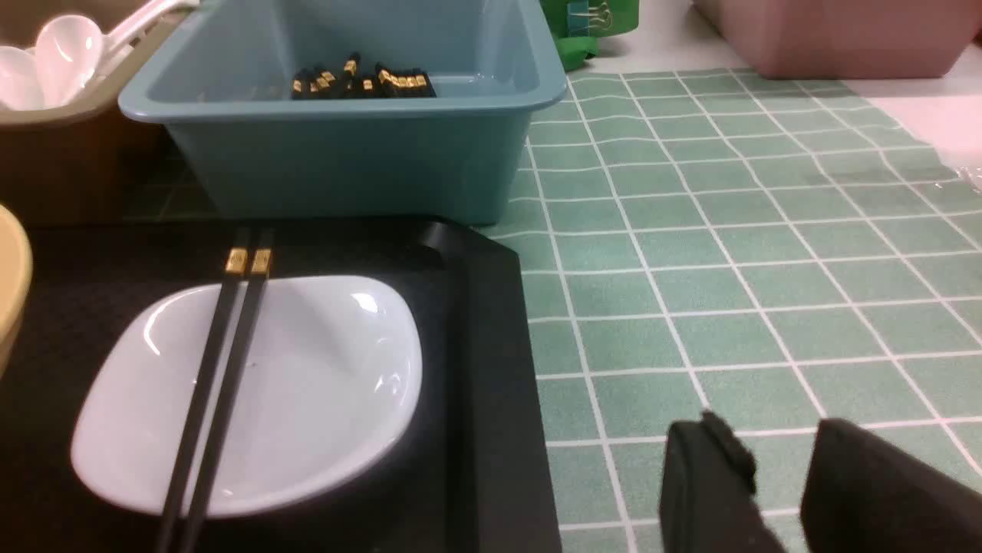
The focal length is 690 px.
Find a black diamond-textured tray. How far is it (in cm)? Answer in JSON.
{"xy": [455, 496], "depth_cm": 26.6}
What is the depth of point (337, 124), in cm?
34.8
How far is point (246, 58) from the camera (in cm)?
51.0
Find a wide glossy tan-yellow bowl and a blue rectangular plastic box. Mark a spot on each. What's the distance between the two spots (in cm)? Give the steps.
Wide glossy tan-yellow bowl: pixel (15, 248), depth ≈ 25.0 cm
Blue rectangular plastic box: pixel (291, 158), depth ≈ 36.7 cm
Gap in the image plane ≈ 8.3 cm
Depth gap = 36.7 - 25.0 = 11.7 cm
Distance = √(gap in the image plane² + depth gap²) = √(8.3² + 11.7²) = 14.3 cm
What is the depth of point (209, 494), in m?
0.257
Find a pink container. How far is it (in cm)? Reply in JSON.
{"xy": [802, 39], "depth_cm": 57.5}
